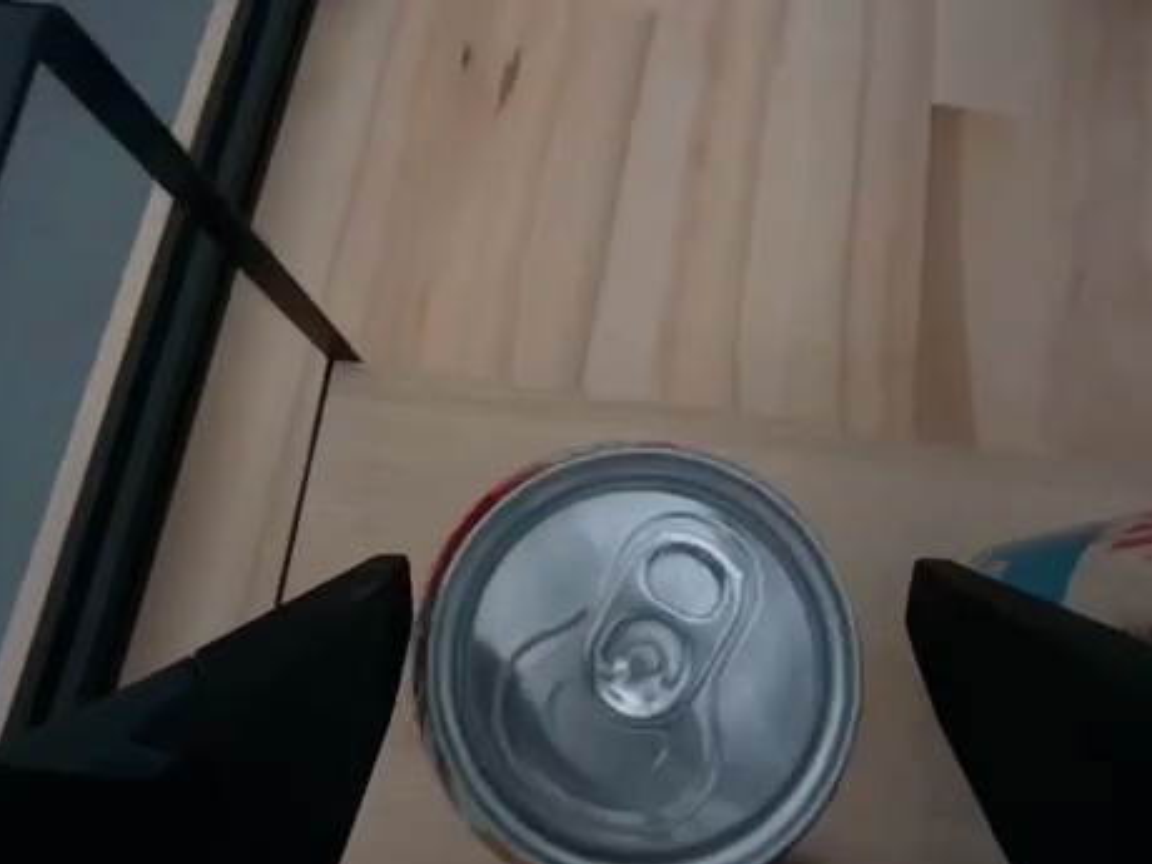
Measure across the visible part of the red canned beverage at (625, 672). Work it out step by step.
Real size ≈ 5.6 cm
Edge pixels: (414, 672), (857, 672)
Size in pixels = 857 − 414 = 443 px
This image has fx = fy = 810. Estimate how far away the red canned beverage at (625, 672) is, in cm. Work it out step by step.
Distance = focal length × real size / size in pixels = 810 × 5.6 / 443 = 10.2 cm
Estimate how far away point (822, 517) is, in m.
0.234
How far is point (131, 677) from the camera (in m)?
0.263
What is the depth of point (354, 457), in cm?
23.8
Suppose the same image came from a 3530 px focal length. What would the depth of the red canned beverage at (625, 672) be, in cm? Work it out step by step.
Distance = focal length × real size / size in pixels = 3530 × 5.6 / 443 = 44.6 cm
